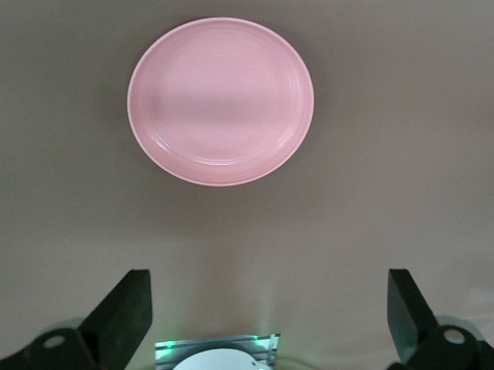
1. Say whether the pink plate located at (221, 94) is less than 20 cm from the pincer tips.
No.
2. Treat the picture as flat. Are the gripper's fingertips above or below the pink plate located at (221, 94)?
Below.
